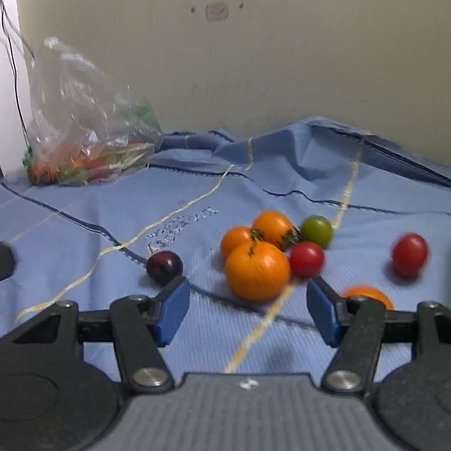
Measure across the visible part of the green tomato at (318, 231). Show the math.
Real size ≈ 2.6 cm
Opposite edges: (300, 224), (332, 236)
Size in pixels = √((332 − 300)² + (236 − 224)²) = 34 px
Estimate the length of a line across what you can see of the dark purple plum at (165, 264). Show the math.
Real size ≈ 2.6 cm
Opposite edges: (149, 276), (179, 256)
Size in pixels = √((179 − 149)² + (276 − 256)²) = 36 px
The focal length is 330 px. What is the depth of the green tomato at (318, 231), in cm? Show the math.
Depth = focal length × real size ÷ size in pixels = 330 × 2.6 ÷ 34 = 25.2 cm
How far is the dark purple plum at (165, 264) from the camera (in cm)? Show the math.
Depth = focal length × real size ÷ size in pixels = 330 × 2.6 ÷ 36 = 23.8 cm
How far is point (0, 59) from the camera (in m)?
0.563
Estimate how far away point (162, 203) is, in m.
0.351
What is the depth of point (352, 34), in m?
0.337
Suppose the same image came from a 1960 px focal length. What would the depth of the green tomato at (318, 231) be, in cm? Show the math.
Depth = focal length × real size ÷ size in pixels = 1960 × 2.6 ÷ 34 = 149.9 cm
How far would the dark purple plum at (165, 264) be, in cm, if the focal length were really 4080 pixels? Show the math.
Depth = focal length × real size ÷ size in pixels = 4080 × 2.6 ÷ 36 = 294.7 cm
